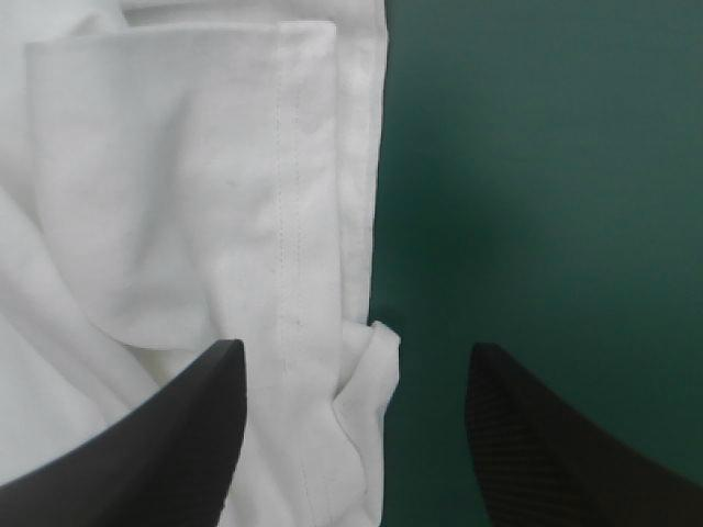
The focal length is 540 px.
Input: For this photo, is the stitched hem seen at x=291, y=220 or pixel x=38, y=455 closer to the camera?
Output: stitched hem seen at x=291, y=220
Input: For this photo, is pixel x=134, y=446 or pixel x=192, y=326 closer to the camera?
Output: pixel x=134, y=446
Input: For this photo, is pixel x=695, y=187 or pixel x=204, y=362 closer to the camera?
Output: pixel x=204, y=362
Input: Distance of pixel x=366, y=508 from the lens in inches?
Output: 8.7
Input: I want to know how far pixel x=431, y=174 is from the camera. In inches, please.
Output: 7.6
